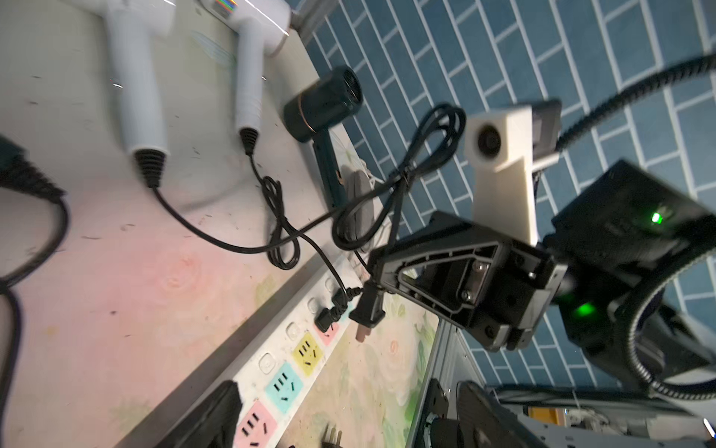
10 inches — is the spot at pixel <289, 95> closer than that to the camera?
No.

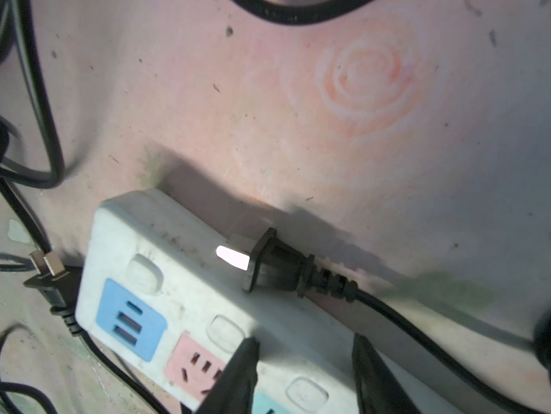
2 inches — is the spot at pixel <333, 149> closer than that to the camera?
No.

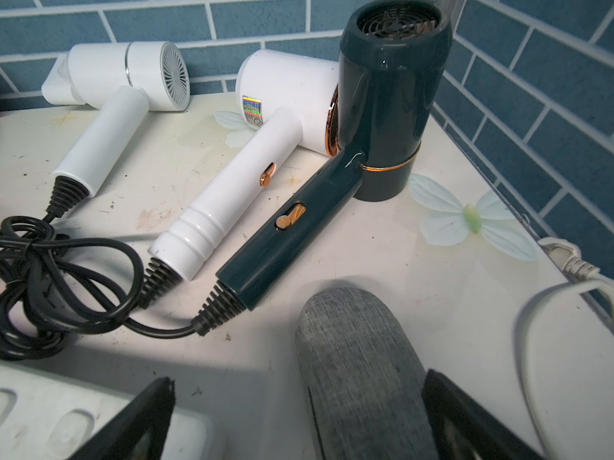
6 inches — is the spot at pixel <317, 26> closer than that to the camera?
No.

